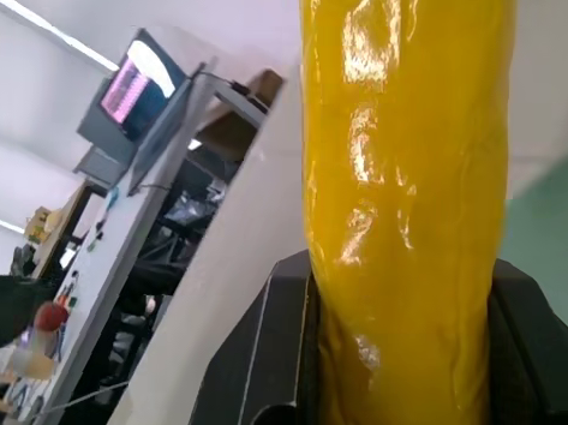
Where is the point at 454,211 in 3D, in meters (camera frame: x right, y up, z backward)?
(0.022, 0.000, -0.061)

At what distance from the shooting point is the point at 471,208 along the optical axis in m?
0.06

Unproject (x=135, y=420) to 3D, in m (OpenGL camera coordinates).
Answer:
(-0.164, -0.230, -0.521)

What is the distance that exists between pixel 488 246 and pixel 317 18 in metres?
0.04

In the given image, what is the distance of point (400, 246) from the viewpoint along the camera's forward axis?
0.06 meters

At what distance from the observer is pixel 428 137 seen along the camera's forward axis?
6.2 cm

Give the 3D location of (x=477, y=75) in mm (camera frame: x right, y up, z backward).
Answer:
(26, 18, -62)

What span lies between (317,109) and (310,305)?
0.03 m

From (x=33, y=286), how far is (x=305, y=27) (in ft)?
0.69

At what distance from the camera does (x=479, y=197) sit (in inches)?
2.43

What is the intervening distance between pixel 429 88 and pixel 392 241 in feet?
0.07

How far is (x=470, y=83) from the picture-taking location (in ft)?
0.20

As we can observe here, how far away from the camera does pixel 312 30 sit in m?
0.07

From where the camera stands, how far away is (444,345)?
60 millimetres

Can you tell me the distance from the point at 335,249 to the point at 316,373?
1.7 cm

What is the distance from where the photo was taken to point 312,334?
0.06 metres

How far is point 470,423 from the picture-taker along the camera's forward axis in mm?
59
